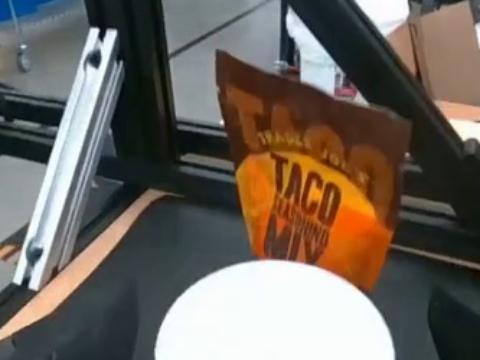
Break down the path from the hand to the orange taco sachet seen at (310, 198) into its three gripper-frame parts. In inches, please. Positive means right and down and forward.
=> (+0.6, +0.0, +2.9)
